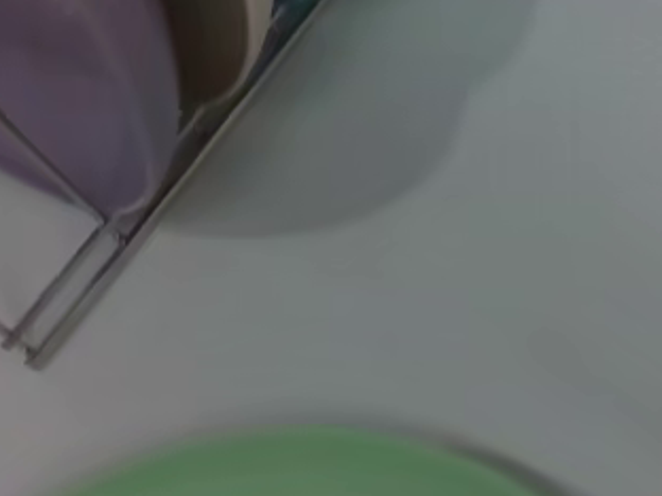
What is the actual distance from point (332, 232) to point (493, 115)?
0.173 feet

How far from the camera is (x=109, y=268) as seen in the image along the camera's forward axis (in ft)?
1.165

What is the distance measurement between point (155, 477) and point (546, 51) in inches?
5.90

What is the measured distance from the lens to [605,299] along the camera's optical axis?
0.965 ft

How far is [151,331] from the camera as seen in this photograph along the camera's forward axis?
0.338m

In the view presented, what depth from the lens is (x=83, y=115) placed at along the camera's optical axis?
0.314 meters

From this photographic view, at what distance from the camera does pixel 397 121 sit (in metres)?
0.348

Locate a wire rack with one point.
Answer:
(85,274)

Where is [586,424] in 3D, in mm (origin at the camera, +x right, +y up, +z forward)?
(56, -39, 278)

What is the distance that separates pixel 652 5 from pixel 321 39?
3.78 inches

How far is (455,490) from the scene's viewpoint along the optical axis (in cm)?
27.4

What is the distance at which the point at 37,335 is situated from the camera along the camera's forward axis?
35.0cm

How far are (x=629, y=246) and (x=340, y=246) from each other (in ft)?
0.246

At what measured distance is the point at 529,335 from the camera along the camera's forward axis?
0.296 m

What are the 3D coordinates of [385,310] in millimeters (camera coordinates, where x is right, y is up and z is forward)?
(13, -15, 315)
